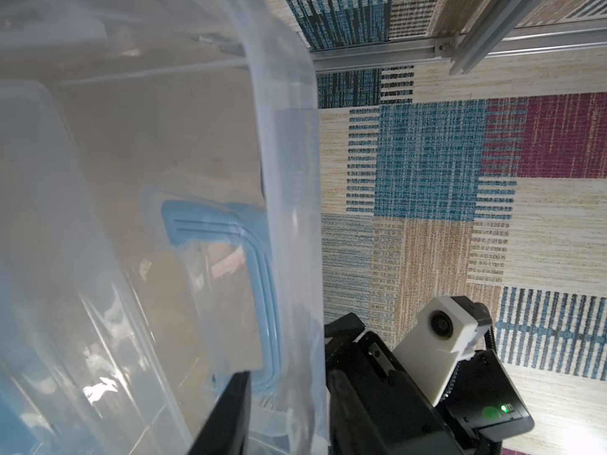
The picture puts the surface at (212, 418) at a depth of 3in.
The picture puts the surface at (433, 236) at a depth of 24in.
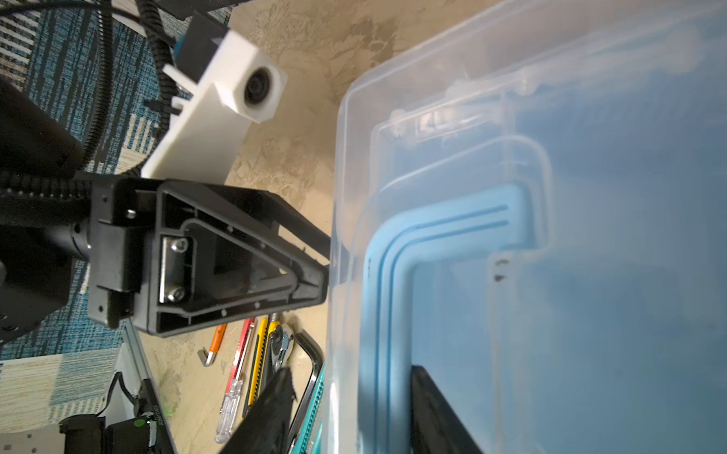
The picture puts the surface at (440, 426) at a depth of 3in.
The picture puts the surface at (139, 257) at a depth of 5in.
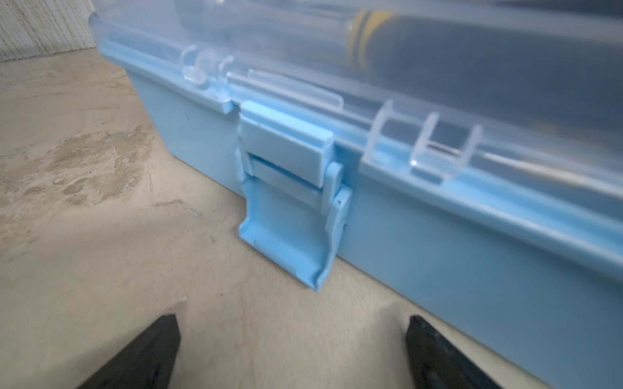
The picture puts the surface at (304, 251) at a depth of 4in.
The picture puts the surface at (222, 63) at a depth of 3in.
